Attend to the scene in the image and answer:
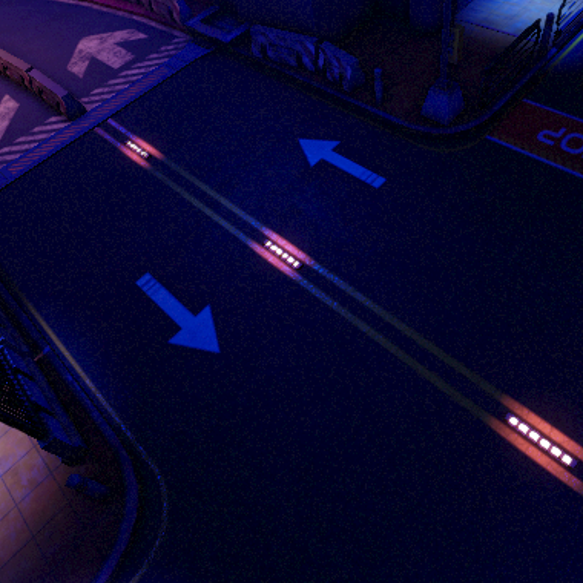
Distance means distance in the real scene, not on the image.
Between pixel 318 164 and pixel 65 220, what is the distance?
6941 mm

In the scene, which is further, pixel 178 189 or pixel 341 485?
pixel 178 189

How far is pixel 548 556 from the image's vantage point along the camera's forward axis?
299 inches

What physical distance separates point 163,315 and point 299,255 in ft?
10.8

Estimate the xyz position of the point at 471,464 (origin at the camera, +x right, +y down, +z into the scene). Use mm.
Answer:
(2993, 2796, 8388)

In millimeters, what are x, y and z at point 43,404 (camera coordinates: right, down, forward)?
(-4525, 1996, 9512)

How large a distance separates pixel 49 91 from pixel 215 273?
953 cm

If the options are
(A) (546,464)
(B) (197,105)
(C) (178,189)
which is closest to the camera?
(A) (546,464)

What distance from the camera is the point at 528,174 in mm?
11190

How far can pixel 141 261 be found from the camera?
12020 mm

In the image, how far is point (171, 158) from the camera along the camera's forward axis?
1382 cm

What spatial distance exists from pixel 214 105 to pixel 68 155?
15.3 feet

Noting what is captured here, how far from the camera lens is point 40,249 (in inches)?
507

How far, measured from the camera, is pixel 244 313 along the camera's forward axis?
10.7 metres

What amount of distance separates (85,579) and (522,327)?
28.3 feet

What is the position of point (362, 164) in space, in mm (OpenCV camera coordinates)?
(1854, -3312, 12329)

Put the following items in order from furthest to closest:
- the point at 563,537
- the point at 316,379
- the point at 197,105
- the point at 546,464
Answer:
the point at 197,105, the point at 316,379, the point at 546,464, the point at 563,537

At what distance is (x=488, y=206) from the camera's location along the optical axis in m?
10.9

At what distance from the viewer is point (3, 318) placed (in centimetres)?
1121

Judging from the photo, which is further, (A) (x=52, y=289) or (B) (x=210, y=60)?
(B) (x=210, y=60)

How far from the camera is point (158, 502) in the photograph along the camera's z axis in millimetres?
9097

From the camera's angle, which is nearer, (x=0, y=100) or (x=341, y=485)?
(x=341, y=485)

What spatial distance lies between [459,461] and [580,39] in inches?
499
